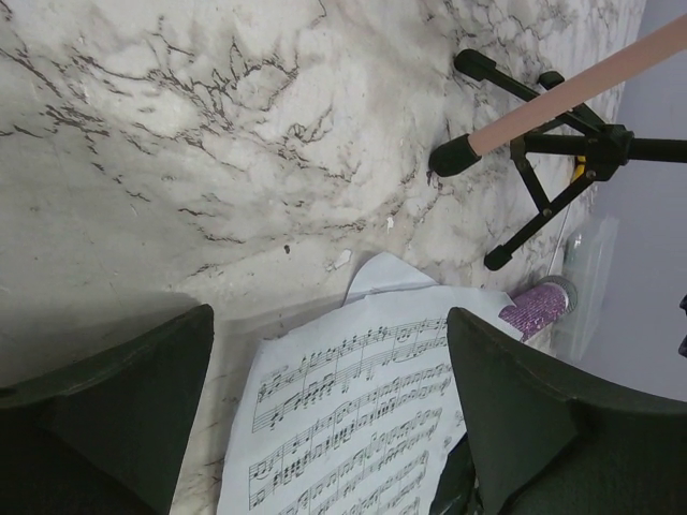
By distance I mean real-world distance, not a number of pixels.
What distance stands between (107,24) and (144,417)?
101mm

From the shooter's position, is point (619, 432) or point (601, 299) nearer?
point (619, 432)

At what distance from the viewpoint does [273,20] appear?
14.8cm

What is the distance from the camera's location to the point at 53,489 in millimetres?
69

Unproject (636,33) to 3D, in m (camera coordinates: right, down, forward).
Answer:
(0.477, -0.378, 0.687)

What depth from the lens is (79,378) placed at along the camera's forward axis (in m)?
0.08

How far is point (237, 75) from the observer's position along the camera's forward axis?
0.466 feet

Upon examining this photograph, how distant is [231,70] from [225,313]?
3.40 inches

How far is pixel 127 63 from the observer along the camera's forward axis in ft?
0.38

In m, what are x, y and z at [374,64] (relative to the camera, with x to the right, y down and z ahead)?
(0.013, -0.092, 0.195)

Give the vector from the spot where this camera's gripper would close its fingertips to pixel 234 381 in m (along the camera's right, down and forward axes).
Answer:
(-0.039, 0.029, 0.021)

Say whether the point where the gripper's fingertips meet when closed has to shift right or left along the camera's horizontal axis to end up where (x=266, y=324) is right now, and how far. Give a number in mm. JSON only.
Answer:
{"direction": "left", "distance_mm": 27}

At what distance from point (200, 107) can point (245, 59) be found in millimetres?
25

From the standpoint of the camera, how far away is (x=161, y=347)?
0.11 m

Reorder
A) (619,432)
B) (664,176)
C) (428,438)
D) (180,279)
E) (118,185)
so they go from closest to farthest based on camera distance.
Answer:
(619,432)
(118,185)
(180,279)
(428,438)
(664,176)

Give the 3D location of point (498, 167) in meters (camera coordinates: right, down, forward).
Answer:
(0.124, -0.077, 0.342)

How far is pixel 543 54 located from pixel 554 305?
243 millimetres

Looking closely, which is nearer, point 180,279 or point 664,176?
point 180,279

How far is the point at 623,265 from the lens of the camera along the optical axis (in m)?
0.71

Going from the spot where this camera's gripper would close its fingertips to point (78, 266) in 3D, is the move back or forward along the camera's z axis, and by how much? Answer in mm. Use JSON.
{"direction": "back", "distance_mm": 33}

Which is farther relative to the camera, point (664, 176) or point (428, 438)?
point (664, 176)

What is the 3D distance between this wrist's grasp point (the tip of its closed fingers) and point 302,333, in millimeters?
51

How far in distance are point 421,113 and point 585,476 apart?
8.17 inches

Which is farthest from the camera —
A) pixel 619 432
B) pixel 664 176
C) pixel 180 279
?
pixel 664 176

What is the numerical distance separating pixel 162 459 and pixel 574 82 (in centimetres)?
23.0

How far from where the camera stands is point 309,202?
182mm

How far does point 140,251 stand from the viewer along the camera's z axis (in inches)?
5.07
